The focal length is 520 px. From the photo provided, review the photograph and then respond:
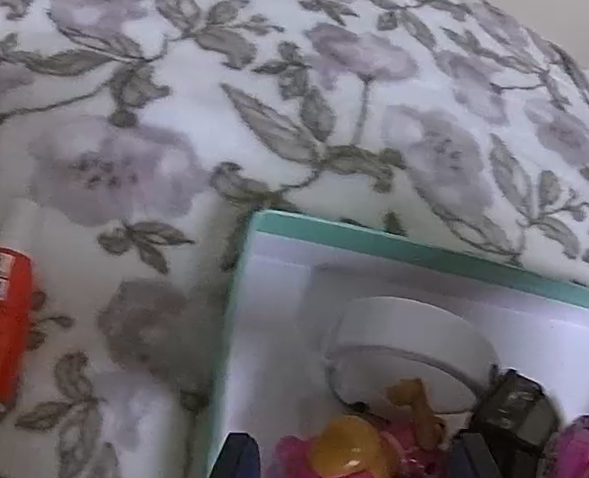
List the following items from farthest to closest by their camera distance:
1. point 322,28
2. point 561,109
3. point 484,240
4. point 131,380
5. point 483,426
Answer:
point 561,109, point 322,28, point 484,240, point 131,380, point 483,426

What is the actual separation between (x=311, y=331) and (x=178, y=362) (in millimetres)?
52

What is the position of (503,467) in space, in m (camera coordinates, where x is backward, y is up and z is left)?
(-0.137, -0.069, -0.063)

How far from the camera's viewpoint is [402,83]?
11.39 inches

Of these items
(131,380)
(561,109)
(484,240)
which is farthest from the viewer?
(561,109)

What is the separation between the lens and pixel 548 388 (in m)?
0.218

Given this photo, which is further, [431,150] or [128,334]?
[431,150]

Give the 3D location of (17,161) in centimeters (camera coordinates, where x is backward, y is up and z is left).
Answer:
(-19.6, 3.6, 11.7)

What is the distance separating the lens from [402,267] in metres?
0.209

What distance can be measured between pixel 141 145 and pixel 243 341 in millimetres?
97

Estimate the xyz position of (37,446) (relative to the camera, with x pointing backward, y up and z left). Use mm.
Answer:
(-150, -66, 89)

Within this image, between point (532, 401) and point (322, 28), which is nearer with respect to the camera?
point (532, 401)

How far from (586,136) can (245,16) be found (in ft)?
0.832

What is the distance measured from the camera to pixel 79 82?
22.3 cm

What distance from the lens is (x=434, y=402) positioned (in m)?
0.165

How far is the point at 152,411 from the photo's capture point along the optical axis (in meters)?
0.168

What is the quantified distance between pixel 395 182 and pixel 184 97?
109mm

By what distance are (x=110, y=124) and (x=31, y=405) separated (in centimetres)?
12.3

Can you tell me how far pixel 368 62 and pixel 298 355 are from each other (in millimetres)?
182

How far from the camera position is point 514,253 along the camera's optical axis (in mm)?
256

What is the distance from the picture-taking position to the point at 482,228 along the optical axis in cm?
25.6

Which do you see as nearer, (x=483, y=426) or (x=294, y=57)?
(x=483, y=426)

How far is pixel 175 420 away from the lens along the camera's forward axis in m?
0.169
